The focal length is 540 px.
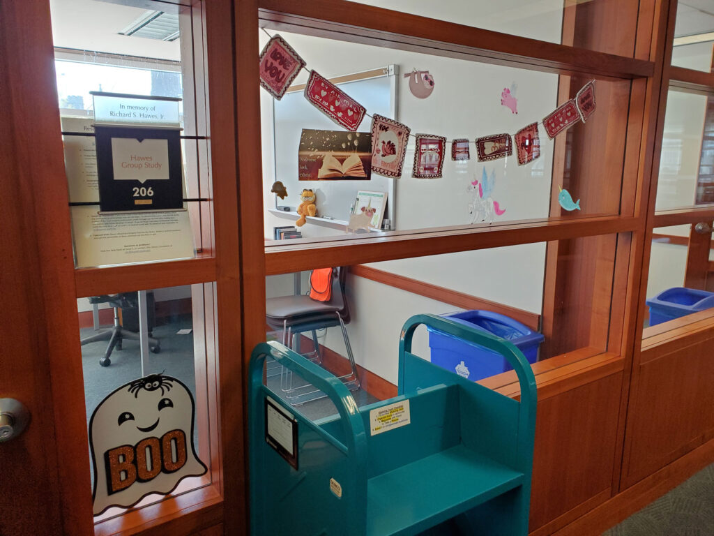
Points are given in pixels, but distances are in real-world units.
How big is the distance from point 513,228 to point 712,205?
5.11 feet

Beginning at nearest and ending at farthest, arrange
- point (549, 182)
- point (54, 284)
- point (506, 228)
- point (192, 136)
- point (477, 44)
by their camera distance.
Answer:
point (54, 284) < point (192, 136) < point (477, 44) < point (506, 228) < point (549, 182)

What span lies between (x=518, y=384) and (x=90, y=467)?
1310 mm

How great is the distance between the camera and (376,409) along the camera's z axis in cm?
131

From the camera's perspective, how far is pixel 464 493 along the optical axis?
1199 millimetres

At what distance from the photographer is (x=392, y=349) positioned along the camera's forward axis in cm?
221

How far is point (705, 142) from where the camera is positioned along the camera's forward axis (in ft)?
8.87

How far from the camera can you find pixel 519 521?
128 cm

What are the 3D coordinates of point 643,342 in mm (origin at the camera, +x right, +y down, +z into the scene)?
(1197, 311, 2248)

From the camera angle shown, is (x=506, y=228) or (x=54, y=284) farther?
(x=506, y=228)

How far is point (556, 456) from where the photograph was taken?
1.90m

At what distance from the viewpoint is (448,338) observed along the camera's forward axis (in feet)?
6.78

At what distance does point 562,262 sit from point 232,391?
1570 mm

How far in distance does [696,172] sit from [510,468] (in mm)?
2120

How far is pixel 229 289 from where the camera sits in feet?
3.71

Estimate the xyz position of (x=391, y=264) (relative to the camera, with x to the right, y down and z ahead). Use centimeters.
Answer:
(14, -2, 221)

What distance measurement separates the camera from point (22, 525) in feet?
3.23

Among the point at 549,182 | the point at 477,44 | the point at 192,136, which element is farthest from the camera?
the point at 549,182

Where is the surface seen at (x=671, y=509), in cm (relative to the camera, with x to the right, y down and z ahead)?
(134, 102, 228)

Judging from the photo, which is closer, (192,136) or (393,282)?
(192,136)

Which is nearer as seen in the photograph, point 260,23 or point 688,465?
point 260,23

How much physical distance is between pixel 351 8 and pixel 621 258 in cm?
145

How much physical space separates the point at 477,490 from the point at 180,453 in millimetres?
664
